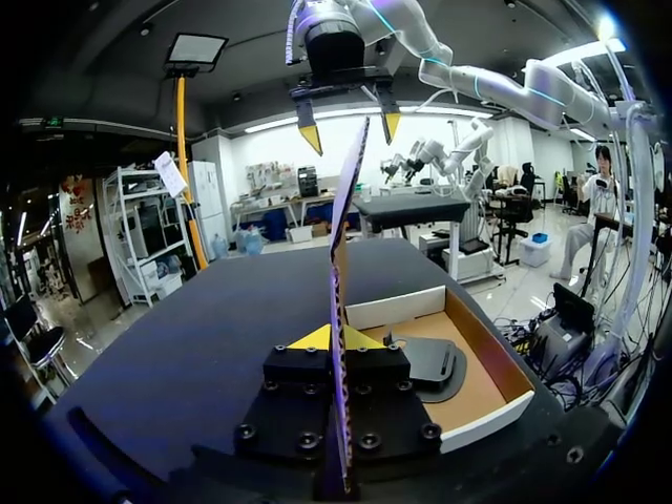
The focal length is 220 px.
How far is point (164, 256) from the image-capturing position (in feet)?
8.344

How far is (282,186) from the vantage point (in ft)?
15.447

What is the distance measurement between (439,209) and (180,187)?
142.6cm

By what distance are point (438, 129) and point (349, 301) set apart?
5.554 meters

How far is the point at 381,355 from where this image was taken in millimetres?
78

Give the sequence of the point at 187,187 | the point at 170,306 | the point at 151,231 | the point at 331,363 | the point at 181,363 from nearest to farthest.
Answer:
the point at 331,363
the point at 181,363
the point at 170,306
the point at 187,187
the point at 151,231

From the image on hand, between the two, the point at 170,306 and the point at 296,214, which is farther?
the point at 296,214

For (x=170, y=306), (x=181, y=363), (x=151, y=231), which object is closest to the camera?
(x=181, y=363)

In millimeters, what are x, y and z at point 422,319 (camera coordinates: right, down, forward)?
(113, 97, 270)

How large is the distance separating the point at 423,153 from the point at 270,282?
1286 millimetres

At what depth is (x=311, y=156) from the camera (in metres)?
4.595

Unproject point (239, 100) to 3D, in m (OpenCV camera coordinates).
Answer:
(-2.181, -3.268, 3.803)

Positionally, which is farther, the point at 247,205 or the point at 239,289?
the point at 247,205

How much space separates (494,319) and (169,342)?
1671 millimetres

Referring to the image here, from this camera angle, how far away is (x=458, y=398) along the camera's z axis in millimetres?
143

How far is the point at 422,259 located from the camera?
0.476 m

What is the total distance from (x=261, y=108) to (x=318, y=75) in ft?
16.035

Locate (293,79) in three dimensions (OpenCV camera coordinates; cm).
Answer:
(-93.0, -351.6, 361.6)

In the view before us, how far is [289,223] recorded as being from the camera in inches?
178.39

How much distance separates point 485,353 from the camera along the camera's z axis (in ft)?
0.556

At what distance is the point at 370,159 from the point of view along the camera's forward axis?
15.107 feet

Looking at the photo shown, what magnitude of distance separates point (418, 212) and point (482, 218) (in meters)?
0.978

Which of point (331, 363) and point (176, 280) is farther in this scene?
point (176, 280)
